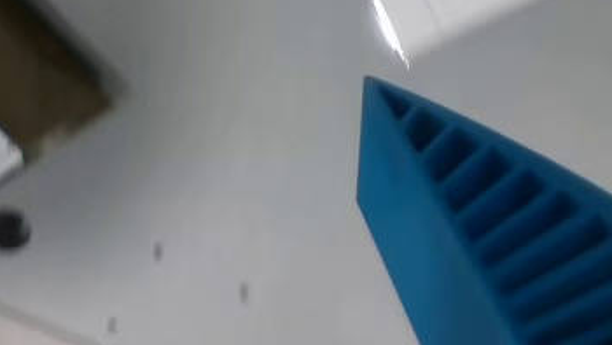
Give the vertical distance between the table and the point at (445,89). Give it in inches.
0.0
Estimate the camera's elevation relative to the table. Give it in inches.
12.9
